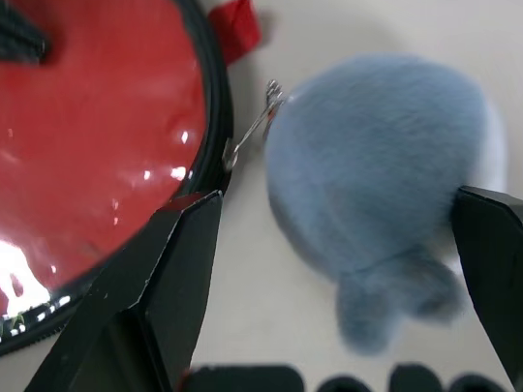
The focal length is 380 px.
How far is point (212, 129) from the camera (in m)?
0.146
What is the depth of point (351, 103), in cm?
9.7
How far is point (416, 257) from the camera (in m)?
0.094
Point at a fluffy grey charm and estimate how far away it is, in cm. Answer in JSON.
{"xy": [390, 178], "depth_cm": 9.3}
